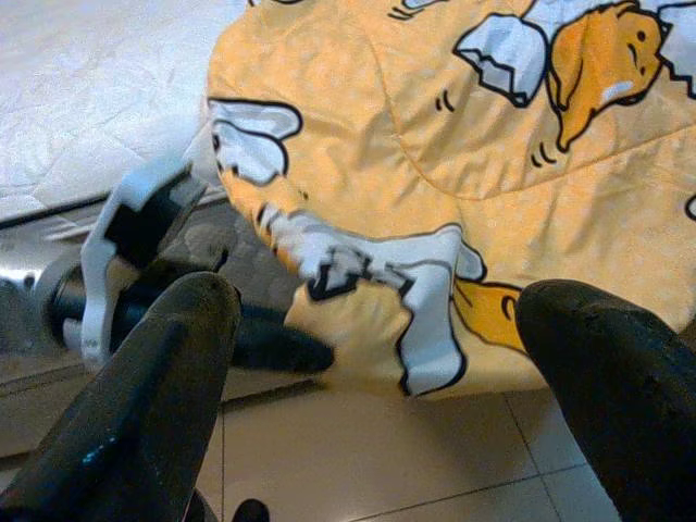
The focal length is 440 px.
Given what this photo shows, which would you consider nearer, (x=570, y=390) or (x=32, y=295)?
(x=570, y=390)

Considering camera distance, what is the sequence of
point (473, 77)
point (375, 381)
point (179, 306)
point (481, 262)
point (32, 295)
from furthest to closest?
point (473, 77), point (481, 262), point (375, 381), point (32, 295), point (179, 306)

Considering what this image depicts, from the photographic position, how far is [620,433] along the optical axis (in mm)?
71

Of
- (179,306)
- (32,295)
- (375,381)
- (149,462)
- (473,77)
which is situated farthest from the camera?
(473,77)

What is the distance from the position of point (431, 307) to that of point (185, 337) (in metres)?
0.219

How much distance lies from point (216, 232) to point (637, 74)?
503mm

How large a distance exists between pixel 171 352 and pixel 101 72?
2.409 ft

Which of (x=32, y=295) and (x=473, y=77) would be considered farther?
(x=473, y=77)

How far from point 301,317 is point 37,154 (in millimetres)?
513

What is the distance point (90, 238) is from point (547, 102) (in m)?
0.451

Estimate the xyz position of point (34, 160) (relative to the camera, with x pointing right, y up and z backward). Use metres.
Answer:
(-0.387, 0.123, -0.549)

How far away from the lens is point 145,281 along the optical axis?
0.709 ft

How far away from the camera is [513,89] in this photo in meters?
0.464

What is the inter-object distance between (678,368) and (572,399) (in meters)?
0.024

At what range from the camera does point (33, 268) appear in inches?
8.34

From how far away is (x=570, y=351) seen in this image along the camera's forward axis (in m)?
0.083

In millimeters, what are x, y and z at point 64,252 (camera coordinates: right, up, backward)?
(-143, 3, -225)

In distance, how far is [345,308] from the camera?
0.234 metres

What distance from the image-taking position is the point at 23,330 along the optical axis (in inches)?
8.60

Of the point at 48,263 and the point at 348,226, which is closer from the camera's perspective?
the point at 48,263

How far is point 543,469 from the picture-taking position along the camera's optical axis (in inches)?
30.07

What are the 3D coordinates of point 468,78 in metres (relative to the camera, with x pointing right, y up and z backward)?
(0.129, 0.189, -0.461)

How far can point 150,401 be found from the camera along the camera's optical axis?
0.200 ft
